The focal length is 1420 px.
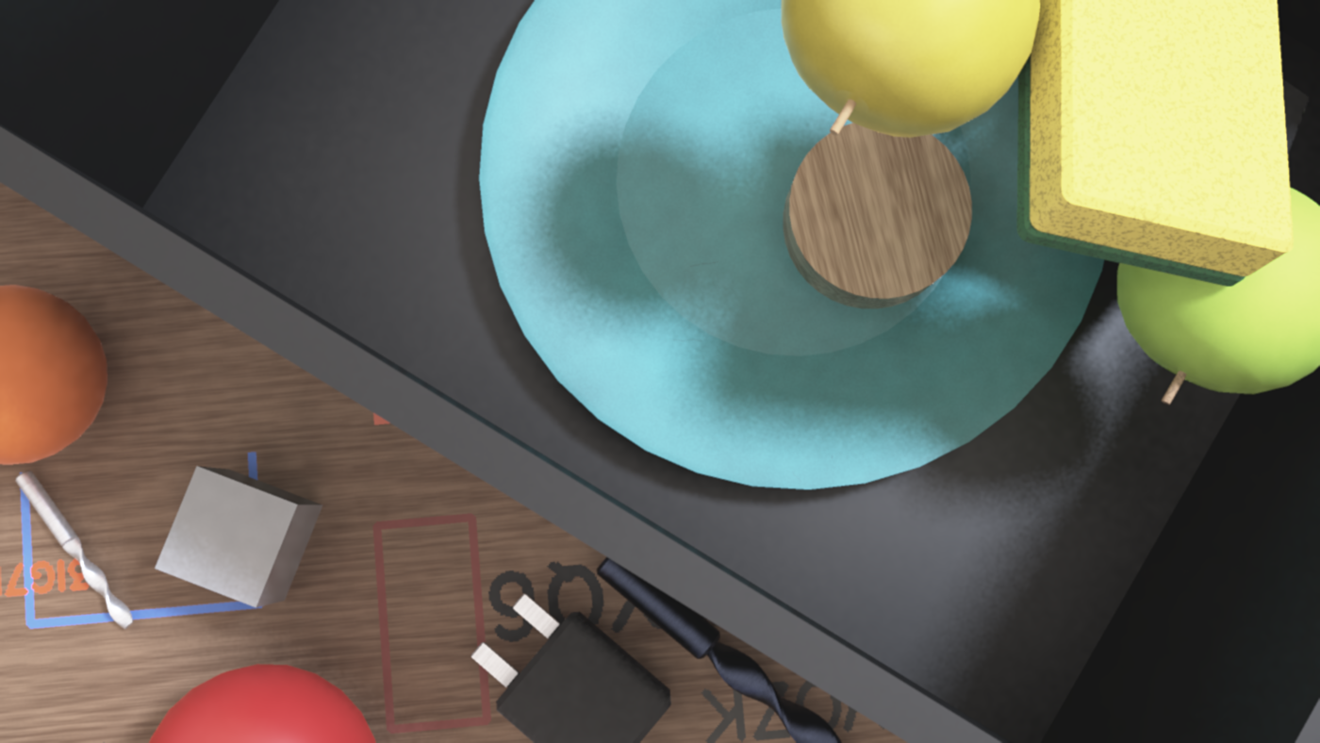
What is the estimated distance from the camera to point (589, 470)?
51.0cm

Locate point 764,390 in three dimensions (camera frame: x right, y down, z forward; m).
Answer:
(0.037, 0.007, 0.504)

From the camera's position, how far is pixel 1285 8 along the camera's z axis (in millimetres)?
512

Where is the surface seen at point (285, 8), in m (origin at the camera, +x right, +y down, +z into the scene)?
(-0.139, -0.135, 0.527)

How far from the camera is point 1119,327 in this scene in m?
0.516

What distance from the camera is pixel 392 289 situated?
51.7cm

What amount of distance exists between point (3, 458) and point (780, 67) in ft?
0.995

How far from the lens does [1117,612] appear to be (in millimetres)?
503

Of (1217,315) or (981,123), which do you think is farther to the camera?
(981,123)

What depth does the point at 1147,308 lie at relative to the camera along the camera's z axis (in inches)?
15.91

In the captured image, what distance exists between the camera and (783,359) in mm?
510

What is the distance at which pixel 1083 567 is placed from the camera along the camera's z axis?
19.98 inches

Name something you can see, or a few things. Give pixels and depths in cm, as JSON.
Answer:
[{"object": "block", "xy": [239, 536], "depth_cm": 47.4}]

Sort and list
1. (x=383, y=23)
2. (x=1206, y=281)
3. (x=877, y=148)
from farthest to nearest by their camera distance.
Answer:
(x=383, y=23) → (x=877, y=148) → (x=1206, y=281)

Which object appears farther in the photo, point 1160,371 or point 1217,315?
point 1160,371

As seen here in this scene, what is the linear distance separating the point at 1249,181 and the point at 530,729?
0.284 meters

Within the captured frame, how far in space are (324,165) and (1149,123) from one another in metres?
0.295

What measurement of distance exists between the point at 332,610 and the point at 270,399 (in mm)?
80
